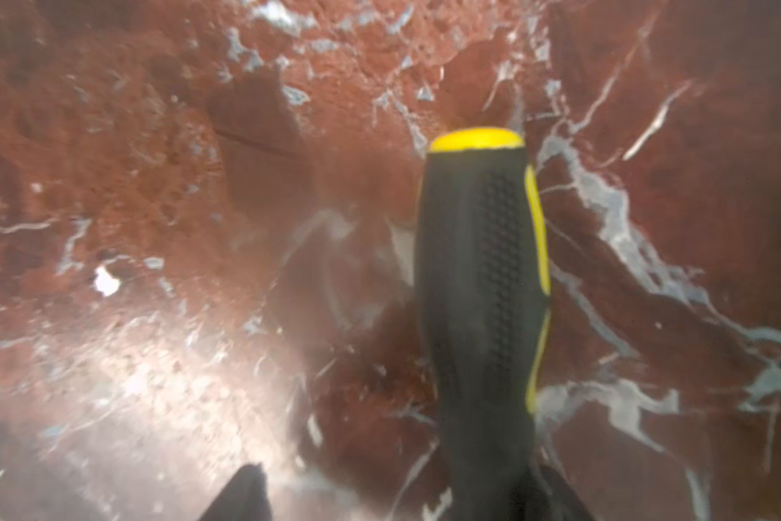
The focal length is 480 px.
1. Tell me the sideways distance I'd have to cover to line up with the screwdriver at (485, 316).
Right: 1.8 centimetres.
